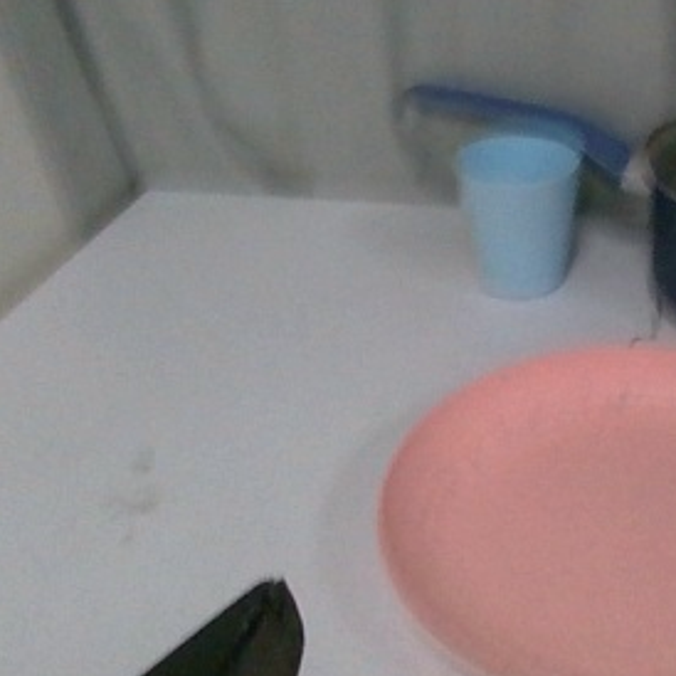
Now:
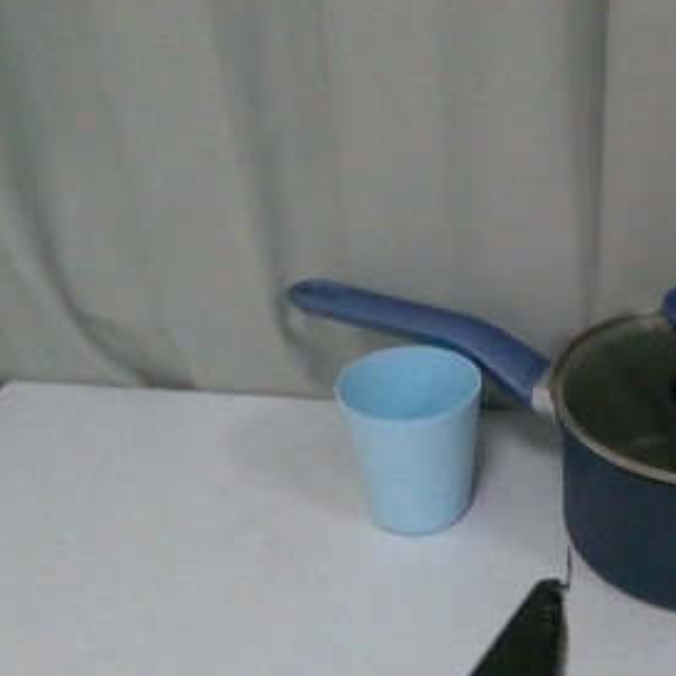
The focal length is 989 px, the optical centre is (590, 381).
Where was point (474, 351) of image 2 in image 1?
[572, 140]
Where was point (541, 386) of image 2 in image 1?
[630, 167]
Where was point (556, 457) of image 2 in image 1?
[641, 241]
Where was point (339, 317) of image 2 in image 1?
[451, 113]
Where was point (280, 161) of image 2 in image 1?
out of view
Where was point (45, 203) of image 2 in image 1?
[194, 11]
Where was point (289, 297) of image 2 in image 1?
[406, 99]
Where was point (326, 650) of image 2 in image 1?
[453, 374]
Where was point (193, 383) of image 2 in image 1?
[314, 186]
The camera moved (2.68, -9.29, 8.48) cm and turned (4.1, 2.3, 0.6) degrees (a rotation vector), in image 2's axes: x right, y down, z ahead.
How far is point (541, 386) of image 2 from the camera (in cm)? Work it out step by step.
Match in image 1: (630, 167)
Lens distortion: small
Corrected for the turn = (630, 167) rotated by (-4.1, -2.3, -0.6) degrees = (588, 240)
Parallax in y = 240 - 386 = -146 px
Pixels from centre = 240 - 381 = -141 px
Depth = (focal length × move down - pixels from centre × move ahead) / parallax = (989 × (-9.29) - (-141) × 8.48) / (-146) = (-9187.81 - (-1195.68)) / (-146) = -7992.13 / (-146) = 54.7 cm
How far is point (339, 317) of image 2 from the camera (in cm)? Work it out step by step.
Match in image 1: (451, 113)
Lens distortion: small
Corrected for the turn = (451, 113) rotated by (-4.1, -2.3, -0.6) degrees = (410, 188)
Parallax in y = 188 - 317 = -129 px
Pixels from centre = 188 - 381 = -193 px
Depth = (focal length × move down - pixels from centre × move ahead) / parallax = (989 × (-9.29) - (-193) × 8.48) / (-129) = (-9187.81 - (-1636.64)) / (-129) = -7551.17 / (-129) = 58.5 cm
